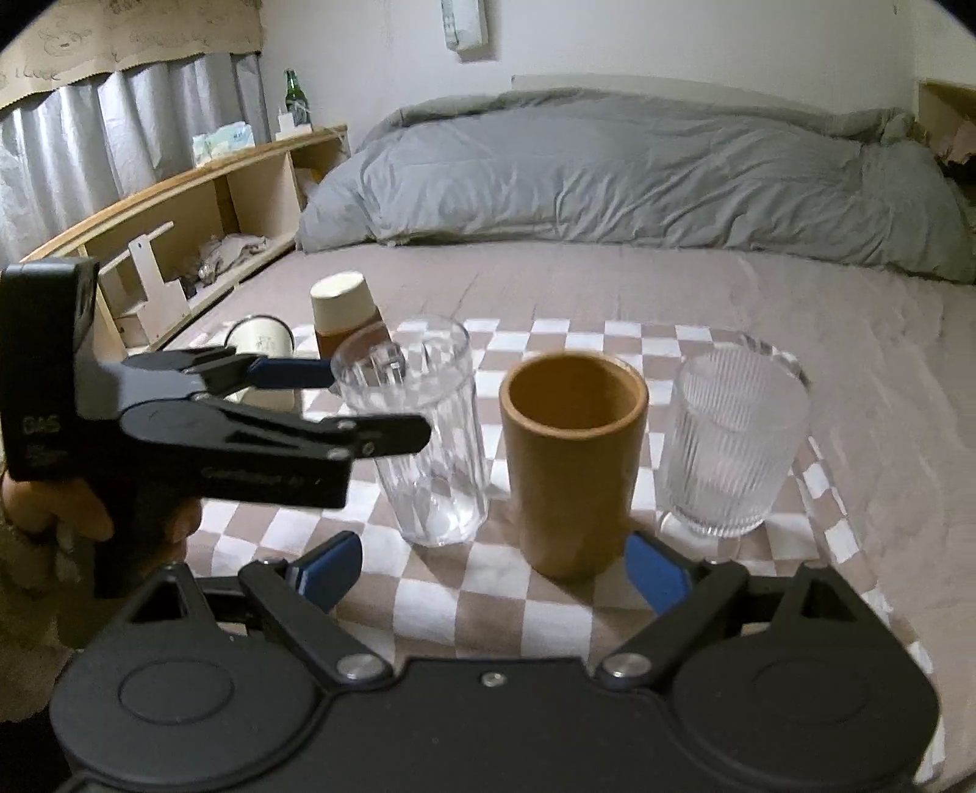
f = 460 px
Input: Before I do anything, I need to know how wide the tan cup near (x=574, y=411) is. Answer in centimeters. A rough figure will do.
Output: 6 centimeters
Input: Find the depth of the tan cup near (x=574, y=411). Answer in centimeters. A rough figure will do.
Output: 25 centimeters
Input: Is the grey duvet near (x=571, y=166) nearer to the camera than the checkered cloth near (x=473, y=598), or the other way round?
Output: the checkered cloth
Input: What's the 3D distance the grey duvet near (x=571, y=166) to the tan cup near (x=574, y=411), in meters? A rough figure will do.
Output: 0.89 meters
